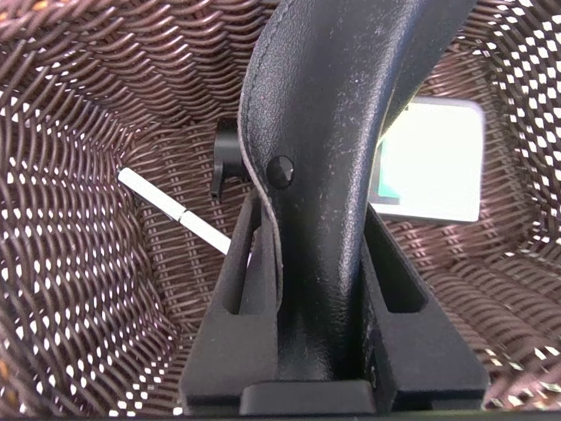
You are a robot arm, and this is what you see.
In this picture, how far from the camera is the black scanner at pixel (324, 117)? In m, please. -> I'd estimate 0.086 m.
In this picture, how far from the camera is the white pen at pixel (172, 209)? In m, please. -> I'd estimate 0.226 m.
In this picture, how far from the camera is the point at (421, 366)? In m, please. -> I'd estimate 0.067 m.
